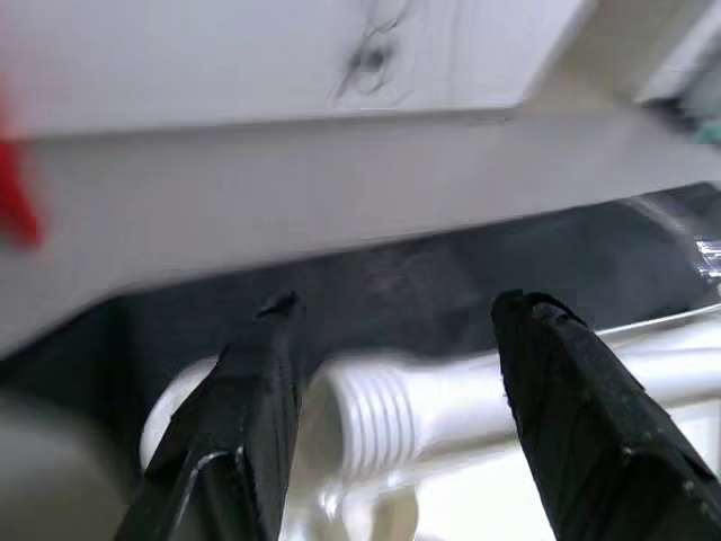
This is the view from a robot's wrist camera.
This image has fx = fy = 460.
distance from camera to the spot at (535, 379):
0.079m
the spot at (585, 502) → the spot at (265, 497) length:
0.046m
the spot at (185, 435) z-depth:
0.061m
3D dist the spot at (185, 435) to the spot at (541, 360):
0.058m
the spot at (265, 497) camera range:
0.065m
